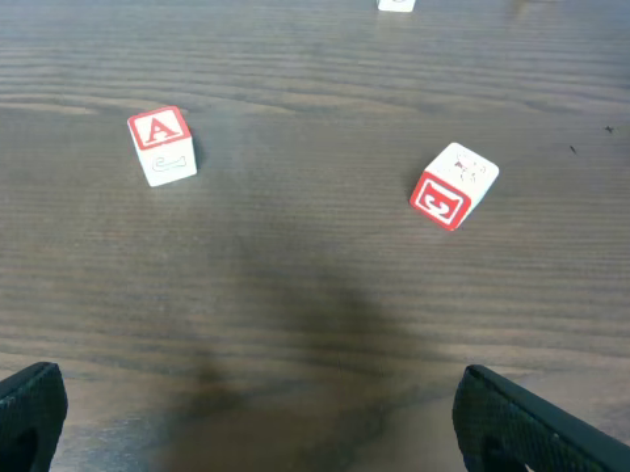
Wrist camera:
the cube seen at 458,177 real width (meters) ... 0.03
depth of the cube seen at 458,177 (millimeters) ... 221
